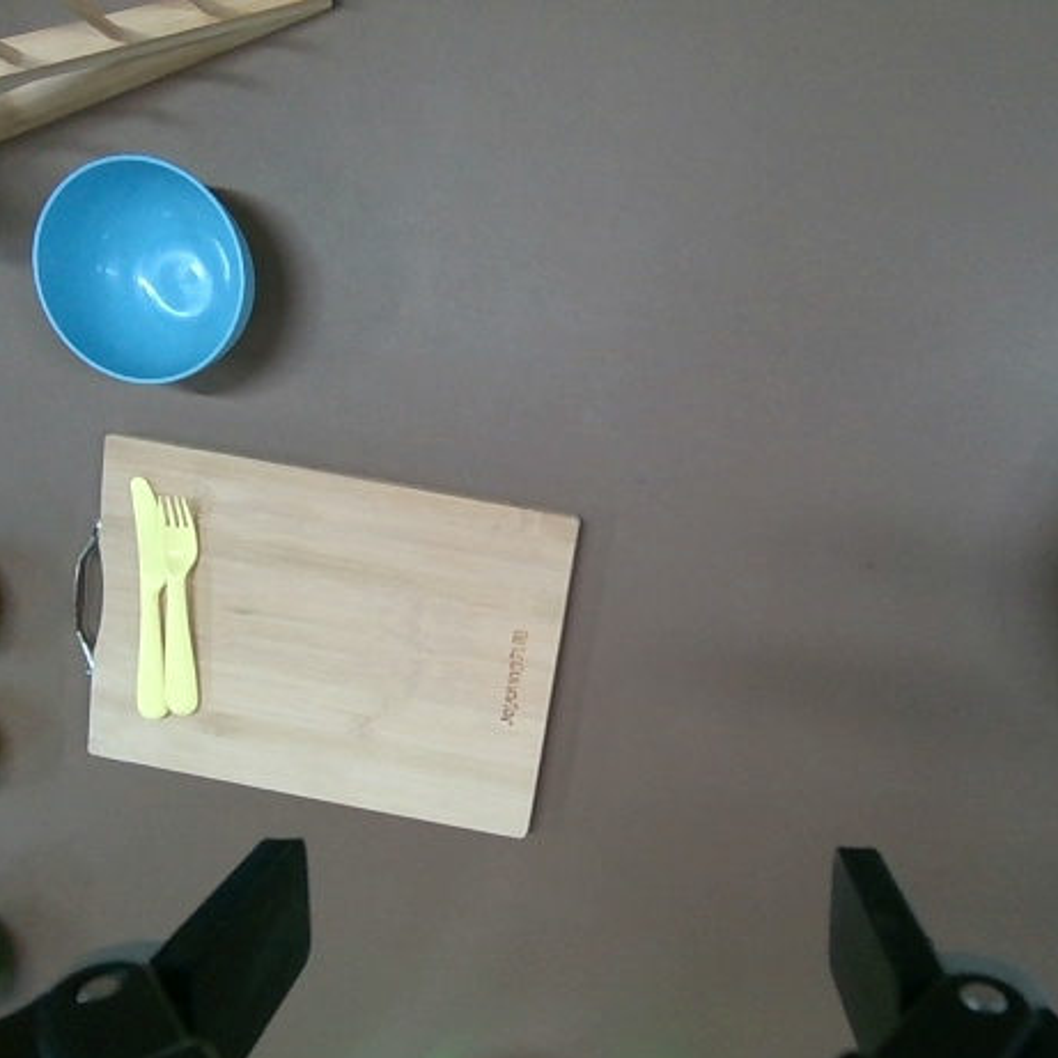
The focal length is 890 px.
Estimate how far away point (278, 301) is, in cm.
59.3
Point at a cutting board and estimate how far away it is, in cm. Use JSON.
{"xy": [377, 620], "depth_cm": 62.1}
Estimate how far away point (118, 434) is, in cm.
60.8
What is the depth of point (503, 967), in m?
0.678
